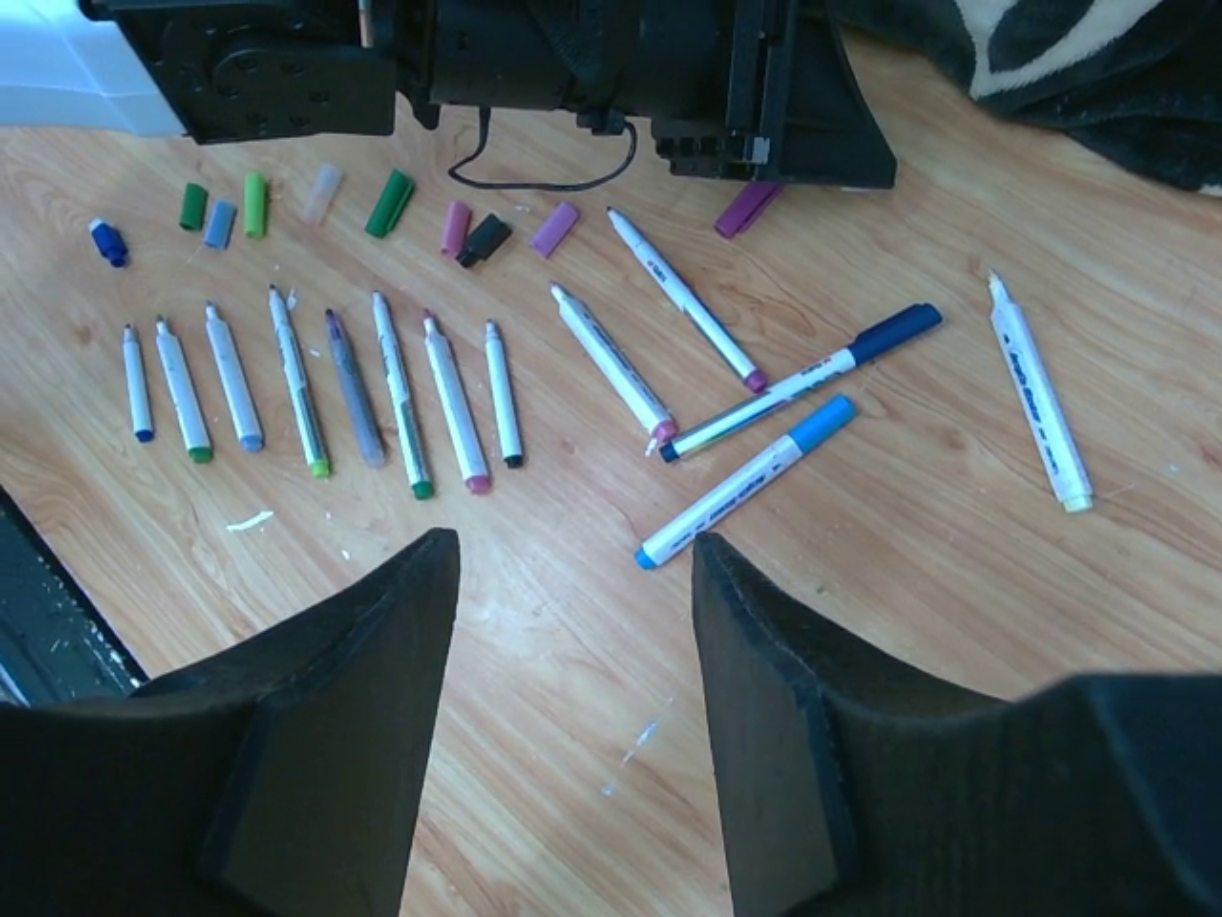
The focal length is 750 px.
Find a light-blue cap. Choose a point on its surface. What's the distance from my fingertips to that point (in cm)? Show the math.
Where the fingertips would meet: at (573, 551), depth ≈ 14.9 cm
Light-blue cap: at (837, 411), depth ≈ 33.8 cm
Ahead = object depth − fingertip depth = 33.8 − 14.9 = 18.9 cm
Right of the fingertips ≈ 11.2 cm
Down from the fingertips ≈ -3.9 cm
Distance = √(ahead² + right² + down²) = √(18.9² + 11.2² + (-3.9)²) = 22.3 cm
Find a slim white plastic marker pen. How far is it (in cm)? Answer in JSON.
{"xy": [184, 400], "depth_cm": 46.0}
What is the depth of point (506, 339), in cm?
40.9
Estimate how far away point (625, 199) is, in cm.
40.4
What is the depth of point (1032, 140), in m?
0.345
